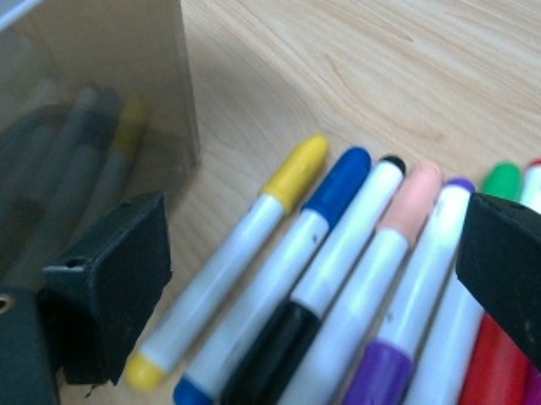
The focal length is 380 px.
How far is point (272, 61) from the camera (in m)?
0.254
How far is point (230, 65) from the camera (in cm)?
25.3
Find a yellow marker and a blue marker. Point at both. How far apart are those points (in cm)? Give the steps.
Yellow marker: pixel (167, 343), depth ≈ 13.7 cm
Blue marker: pixel (221, 353), depth ≈ 13.4 cm
Difference across the image ≈ 2.0 cm
Depth difference = 13.7 − 13.4 = 0.3 cm
Total distance = √(difference across the image² + depth difference²) = √(2.0² + 0.3²) = 2.0 cm
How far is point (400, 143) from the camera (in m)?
0.207
